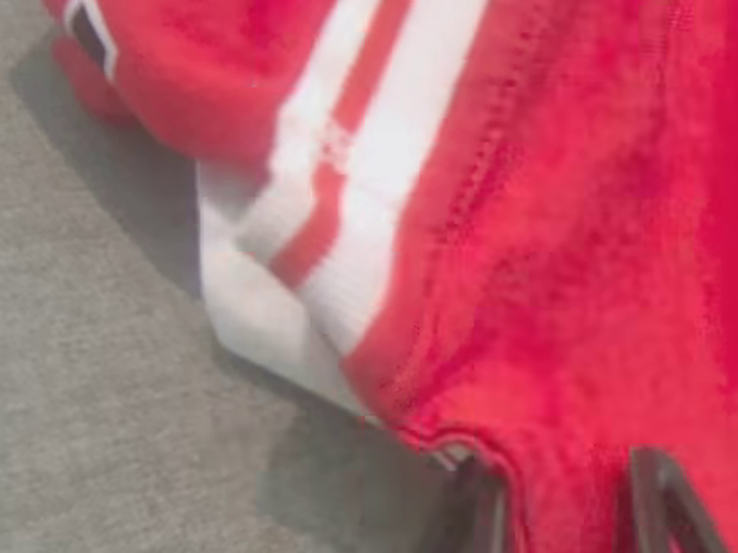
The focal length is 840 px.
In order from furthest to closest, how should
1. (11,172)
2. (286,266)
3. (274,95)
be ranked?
(11,172), (274,95), (286,266)

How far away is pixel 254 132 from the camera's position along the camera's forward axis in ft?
0.384

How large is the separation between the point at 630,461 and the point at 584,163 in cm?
3.7

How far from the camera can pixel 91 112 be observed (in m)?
0.171

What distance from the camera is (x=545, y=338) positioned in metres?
0.100

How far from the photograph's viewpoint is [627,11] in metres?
0.106

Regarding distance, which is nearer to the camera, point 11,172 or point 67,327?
point 67,327

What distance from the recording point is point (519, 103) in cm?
9.9

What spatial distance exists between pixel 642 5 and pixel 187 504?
0.087m

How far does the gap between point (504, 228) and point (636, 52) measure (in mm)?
29

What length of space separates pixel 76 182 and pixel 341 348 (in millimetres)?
82

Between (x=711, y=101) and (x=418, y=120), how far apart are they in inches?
1.74

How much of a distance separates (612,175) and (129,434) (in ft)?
0.243

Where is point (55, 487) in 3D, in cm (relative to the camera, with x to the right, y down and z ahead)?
(-4.0, 2.8, 11.8)

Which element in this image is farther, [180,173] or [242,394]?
[180,173]

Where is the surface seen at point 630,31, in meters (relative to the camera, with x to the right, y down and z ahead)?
(0.032, -0.031, 0.105)

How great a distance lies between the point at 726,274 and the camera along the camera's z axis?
10.7 cm

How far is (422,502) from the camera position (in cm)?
12.1

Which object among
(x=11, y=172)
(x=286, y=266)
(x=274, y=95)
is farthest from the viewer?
(x=11, y=172)

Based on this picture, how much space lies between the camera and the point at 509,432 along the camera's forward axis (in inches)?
3.70

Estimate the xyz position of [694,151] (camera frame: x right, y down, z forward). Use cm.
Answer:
(4.3, -1.7, 11.0)

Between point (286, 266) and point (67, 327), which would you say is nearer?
point (286, 266)

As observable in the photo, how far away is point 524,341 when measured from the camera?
99mm
